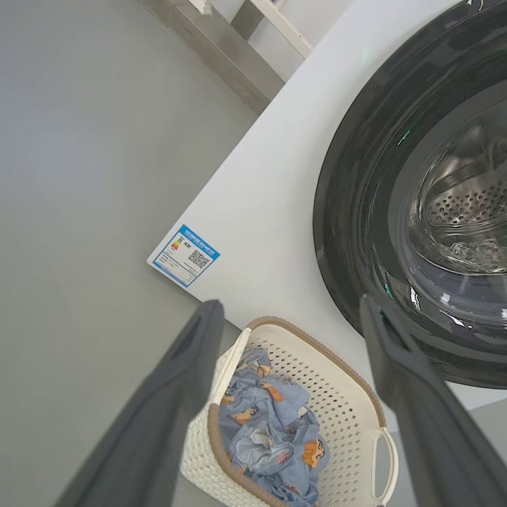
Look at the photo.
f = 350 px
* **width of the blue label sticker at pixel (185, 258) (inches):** 2.4
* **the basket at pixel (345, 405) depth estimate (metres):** 0.552
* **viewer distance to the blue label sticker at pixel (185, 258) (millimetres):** 495
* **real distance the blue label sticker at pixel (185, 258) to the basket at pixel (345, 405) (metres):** 0.338
